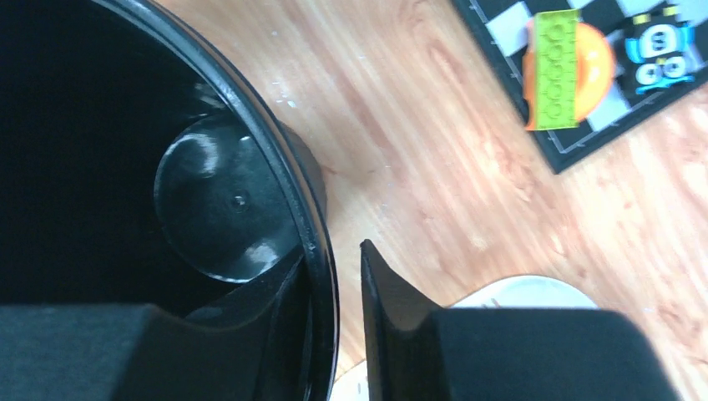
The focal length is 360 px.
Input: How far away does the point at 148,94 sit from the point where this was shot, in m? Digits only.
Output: 0.185
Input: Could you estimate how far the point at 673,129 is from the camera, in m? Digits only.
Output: 0.356
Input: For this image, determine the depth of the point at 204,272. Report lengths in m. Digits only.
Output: 0.225
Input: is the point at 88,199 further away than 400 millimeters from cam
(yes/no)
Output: No
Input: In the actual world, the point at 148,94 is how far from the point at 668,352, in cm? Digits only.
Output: 54.7
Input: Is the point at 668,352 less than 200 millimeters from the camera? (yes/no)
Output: No
